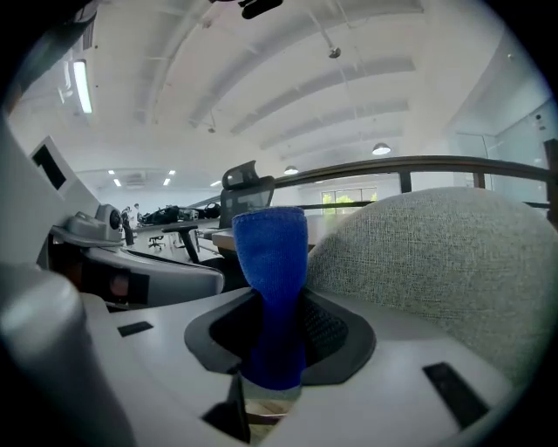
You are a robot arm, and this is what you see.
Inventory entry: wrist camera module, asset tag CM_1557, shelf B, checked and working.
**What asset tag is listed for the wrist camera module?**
CM_1557

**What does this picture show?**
A wide-angle view from a gripper holding a blue fabric item in a bright, white-ceilinged office, with a rounded grey fabric surface and a dark railing nearby.

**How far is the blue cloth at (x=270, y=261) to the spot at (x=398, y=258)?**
0.09 meters

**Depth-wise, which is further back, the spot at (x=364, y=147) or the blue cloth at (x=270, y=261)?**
The spot at (x=364, y=147)

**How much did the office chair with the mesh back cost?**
Can't tell from the photo.

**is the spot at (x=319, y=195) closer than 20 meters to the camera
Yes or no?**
Yes

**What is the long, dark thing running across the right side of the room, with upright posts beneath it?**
It is a railing.

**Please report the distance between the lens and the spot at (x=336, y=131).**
3.88 meters

